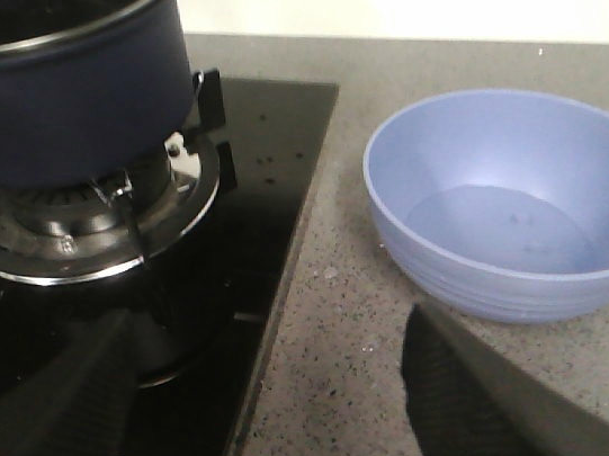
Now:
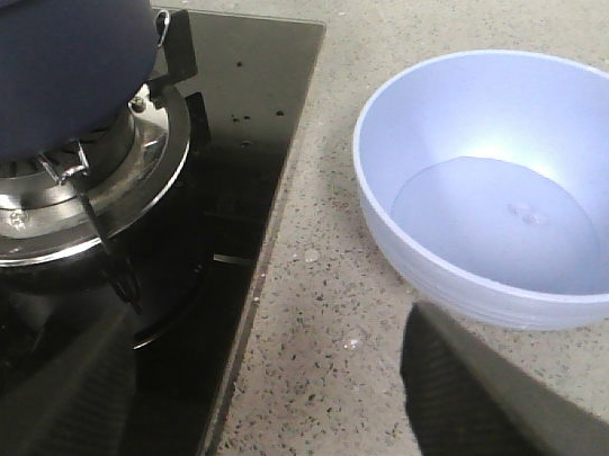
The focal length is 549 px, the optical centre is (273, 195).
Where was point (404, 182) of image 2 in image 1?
[413, 208]
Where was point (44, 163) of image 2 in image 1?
[95, 188]
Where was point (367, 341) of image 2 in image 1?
[384, 344]
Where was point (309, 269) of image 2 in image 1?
[328, 284]
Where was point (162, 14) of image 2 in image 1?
[197, 72]
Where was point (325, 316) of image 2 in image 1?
[344, 324]
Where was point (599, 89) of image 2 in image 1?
[580, 117]
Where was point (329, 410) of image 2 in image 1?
[350, 403]
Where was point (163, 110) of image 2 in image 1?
[196, 156]
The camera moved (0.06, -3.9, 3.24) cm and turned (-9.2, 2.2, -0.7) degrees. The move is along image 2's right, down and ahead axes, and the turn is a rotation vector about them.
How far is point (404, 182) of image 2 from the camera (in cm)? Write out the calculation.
Same point in image 1: (413, 208)
Lens distortion: small
Without the rotation = (413, 208) rotated by (9.2, -2.2, 0.7) degrees = (392, 121)
Shift in y = 121 − 182 = -61 px
Pixels from centre = 121 − 195 = -74 px
Depth = (focal length × move down − pixels from centre × move ahead) ÷ shift = (549 × (-3.9) − (-74) × 3.24) ÷ (-61) = (-2141.1 − (-239.76)) ÷ (-61) = -1901.34 ÷ (-61) = 31.2 cm
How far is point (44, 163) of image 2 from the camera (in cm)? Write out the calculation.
Same point in image 1: (95, 188)
Lens distortion: small
Without the rotation = (95, 188) rotated by (9.2, -2.2, 0.7) degrees = (69, 96)
Shift in y = 96 − 163 = -67 px
Pixels from centre = 96 − 195 = -99 px
Depth = (focal length × move down − pixels from centre × move ahead) ÷ shift = (549 × (-3.9) − (-99) × 3.24) ÷ (-67) = (-2141.1 − (-320.76)) ÷ (-67) = -1820.34 ÷ (-67) = 27.2 cm
